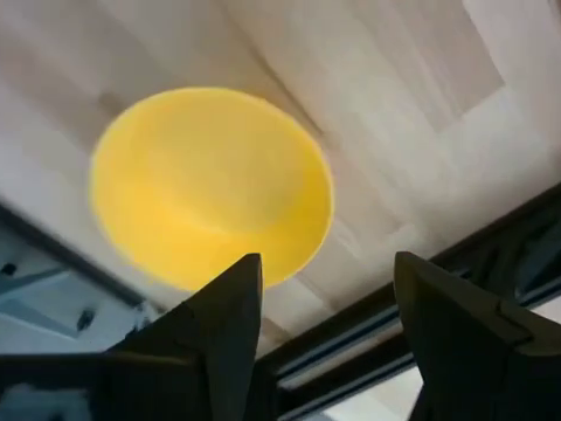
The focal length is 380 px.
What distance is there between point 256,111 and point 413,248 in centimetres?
14.2

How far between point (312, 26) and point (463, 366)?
168mm

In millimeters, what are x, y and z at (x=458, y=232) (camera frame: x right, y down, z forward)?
(120, 15, 250)

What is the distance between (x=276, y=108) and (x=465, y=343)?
0.164m

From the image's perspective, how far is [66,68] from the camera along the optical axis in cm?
20.1

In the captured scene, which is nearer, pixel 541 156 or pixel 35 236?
pixel 541 156

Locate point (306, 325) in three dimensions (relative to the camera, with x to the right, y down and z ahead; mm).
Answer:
(21, 92, 303)

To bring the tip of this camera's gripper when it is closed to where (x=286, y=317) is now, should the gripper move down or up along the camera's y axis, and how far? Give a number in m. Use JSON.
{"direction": "down", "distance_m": 0.065}

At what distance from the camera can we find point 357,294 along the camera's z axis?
0.928 feet

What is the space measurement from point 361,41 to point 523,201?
0.147 m

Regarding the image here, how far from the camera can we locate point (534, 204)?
0.753 ft

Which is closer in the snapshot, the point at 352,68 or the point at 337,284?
the point at 352,68

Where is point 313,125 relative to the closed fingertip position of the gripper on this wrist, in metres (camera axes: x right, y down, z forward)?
(0.003, -0.066, 0.106)

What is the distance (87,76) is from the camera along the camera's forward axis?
20.3 cm

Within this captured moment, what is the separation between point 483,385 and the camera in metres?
0.065

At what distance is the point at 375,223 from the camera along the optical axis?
0.814 ft

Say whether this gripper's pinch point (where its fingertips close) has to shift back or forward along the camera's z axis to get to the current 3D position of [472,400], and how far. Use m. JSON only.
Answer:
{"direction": "back", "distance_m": 0.040}

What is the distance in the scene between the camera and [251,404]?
28.9 centimetres

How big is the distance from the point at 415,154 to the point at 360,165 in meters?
0.033

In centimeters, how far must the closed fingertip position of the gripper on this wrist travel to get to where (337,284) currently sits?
17.6

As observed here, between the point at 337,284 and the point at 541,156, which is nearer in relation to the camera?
the point at 541,156

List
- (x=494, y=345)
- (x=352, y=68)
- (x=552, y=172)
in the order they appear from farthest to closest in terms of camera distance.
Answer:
(x=552, y=172) → (x=352, y=68) → (x=494, y=345)

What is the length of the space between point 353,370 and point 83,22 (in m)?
0.300

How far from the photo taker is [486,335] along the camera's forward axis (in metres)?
0.063

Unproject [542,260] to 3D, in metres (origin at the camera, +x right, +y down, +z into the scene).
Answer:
(0.166, 0.031, 0.229)

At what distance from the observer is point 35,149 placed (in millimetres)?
227

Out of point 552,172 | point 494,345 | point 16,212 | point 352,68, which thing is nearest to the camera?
point 494,345
